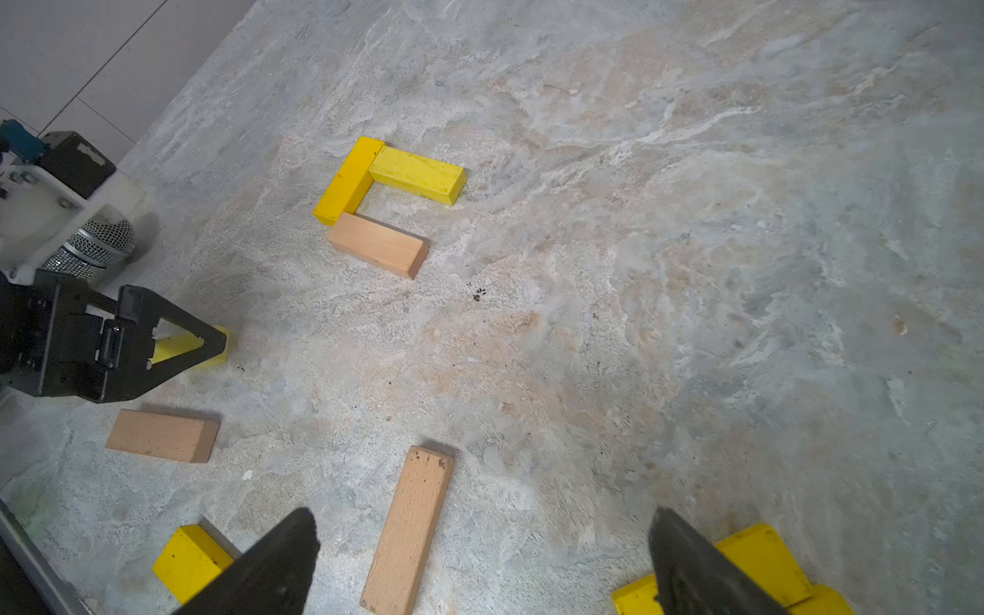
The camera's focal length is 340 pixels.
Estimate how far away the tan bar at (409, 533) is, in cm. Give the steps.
Real size ≈ 3.1 cm
Opposite edges: (384, 525), (431, 540)
Size in pixels = √((431 − 384)² + (540 − 525)²) = 49 px
Depth = focal length × real size ÷ size in pixels = 340 × 3.1 ÷ 49 = 21.5 cm
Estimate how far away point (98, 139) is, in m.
0.468
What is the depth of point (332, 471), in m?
0.251
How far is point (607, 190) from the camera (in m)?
0.281
